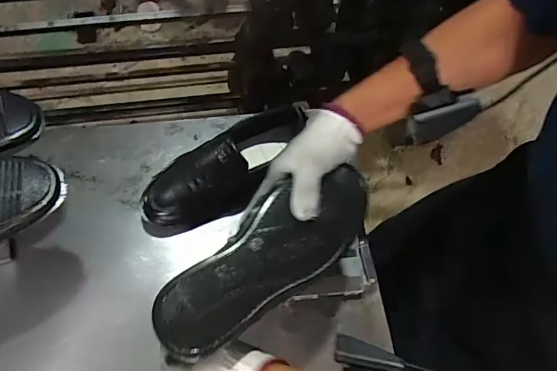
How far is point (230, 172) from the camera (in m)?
0.605
